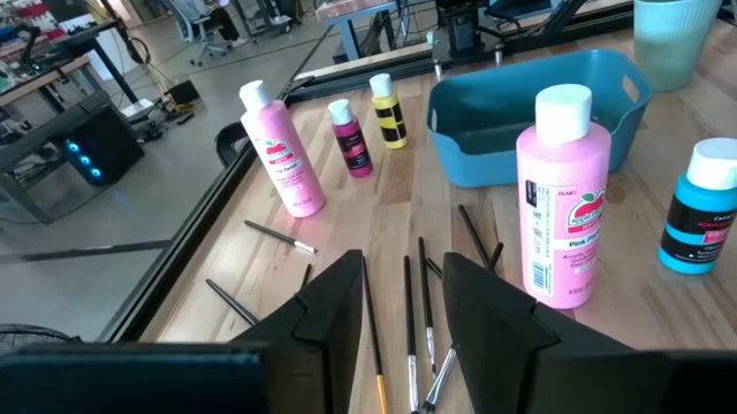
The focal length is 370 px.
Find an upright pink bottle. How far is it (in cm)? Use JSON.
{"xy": [562, 198], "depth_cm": 21.4}
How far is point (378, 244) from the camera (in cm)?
38.8
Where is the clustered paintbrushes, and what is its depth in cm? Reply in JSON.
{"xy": [410, 307], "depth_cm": 31.4}
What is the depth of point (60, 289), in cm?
205.1
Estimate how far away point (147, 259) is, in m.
2.04
